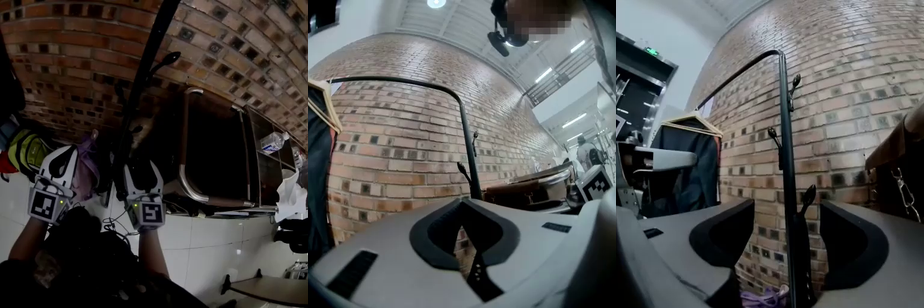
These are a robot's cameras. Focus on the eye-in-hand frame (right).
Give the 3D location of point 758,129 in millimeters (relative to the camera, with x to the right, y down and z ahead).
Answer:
(-70, -136, 643)

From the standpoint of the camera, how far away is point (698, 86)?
1857mm

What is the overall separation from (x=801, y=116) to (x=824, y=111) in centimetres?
10.6

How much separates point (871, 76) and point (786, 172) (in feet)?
1.809

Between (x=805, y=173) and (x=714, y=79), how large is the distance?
173.6 cm

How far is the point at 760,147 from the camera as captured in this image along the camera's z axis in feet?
1.998

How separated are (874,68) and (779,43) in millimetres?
783

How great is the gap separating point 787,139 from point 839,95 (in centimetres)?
37.0

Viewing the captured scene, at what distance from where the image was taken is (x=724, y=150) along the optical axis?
2.655 ft

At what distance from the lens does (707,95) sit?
4.418ft

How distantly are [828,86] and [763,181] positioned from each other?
551 millimetres

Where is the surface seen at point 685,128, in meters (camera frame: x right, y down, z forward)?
(-0.603, -0.163, 0.725)

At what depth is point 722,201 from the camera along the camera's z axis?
0.739 metres

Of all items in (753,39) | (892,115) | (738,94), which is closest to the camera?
(892,115)

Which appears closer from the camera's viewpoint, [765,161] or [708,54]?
[765,161]

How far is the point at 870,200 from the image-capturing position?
28.9 cm

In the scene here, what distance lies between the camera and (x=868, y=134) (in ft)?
1.047

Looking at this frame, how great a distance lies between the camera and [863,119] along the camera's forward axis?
1.098 ft

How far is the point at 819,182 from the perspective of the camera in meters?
0.407

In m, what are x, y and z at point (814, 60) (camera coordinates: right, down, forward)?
(0.233, -0.526, 0.497)

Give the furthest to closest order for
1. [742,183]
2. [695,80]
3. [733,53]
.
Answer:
[695,80] > [733,53] > [742,183]

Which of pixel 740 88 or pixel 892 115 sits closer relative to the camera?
pixel 892 115

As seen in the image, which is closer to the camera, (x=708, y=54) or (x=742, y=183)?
(x=742, y=183)
